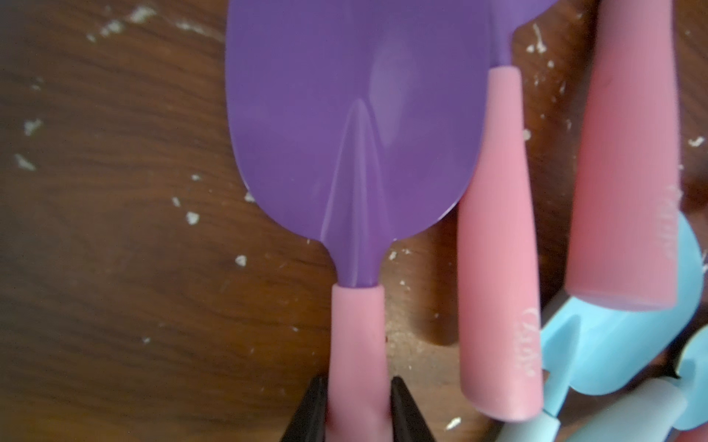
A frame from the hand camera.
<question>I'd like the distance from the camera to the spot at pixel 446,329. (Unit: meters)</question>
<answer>Approximately 0.107 m.</answer>
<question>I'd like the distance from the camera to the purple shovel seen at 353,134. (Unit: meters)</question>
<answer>Approximately 0.078 m.</answer>
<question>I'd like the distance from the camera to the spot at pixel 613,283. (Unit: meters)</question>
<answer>Approximately 0.078 m.</answer>
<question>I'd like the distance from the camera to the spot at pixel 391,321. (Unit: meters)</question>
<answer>Approximately 0.098 m.</answer>
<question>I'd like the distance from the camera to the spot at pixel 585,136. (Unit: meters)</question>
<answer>Approximately 0.089 m.</answer>
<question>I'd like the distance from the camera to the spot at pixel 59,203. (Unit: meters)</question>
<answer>Approximately 0.066 m.</answer>
